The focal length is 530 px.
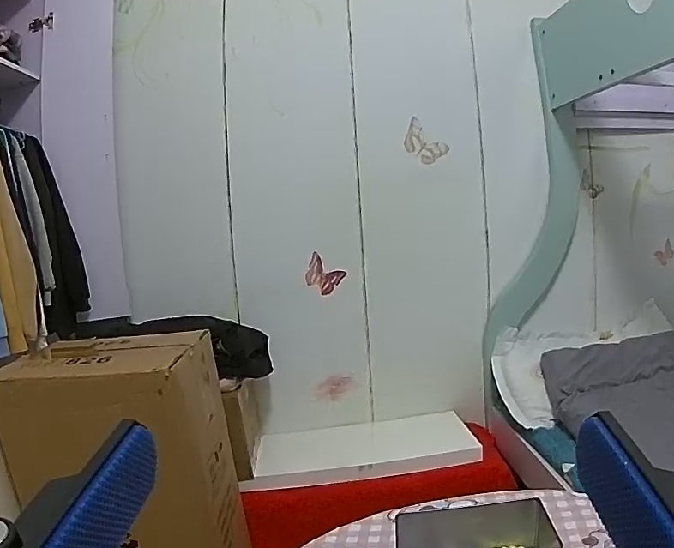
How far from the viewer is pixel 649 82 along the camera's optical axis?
119.0 centimetres

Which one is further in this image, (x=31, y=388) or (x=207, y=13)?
(x=207, y=13)

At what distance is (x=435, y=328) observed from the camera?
1.647 m

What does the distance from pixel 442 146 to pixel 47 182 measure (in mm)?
1178

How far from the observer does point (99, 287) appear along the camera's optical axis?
150.0cm

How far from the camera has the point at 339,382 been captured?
1.650 metres

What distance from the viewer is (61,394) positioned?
890 millimetres

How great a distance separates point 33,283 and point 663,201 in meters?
1.982

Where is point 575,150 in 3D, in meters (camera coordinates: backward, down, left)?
(-1.572, -0.403, -0.773)

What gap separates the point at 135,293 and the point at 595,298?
150.8cm

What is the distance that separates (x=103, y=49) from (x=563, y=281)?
5.449 feet

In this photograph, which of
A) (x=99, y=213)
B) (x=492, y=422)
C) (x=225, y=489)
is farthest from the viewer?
(x=492, y=422)

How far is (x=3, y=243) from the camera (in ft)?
3.485

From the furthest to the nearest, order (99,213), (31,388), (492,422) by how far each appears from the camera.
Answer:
(492,422), (99,213), (31,388)

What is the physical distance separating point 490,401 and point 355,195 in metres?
0.783

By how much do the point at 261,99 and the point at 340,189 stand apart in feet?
1.211

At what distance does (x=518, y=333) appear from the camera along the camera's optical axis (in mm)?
1632

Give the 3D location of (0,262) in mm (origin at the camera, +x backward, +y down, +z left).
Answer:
(-1052, -23, 781)

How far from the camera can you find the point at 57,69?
1.408 meters

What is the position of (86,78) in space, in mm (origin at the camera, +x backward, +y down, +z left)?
(-1438, -599, 784)

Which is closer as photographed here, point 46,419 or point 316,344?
point 46,419

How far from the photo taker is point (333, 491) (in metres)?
1.309

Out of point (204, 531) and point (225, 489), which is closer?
point (204, 531)
